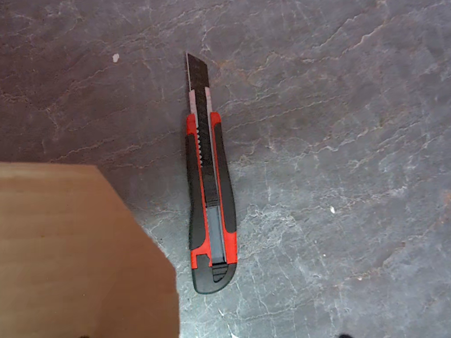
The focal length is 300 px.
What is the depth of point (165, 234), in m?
0.255
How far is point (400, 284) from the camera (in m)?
0.287
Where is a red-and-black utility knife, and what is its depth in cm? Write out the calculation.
Position in the image: (211, 194)
Endpoints: (206, 65), (214, 292)
Span in pixels = √((214 - 206)² + (292 - 65)²) = 227 px
Real span ≈ 18.2 cm
Depth = focal length · real span / span in pixels = 300 · 18.2 / 227 = 24.1 cm
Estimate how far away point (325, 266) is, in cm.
27.6
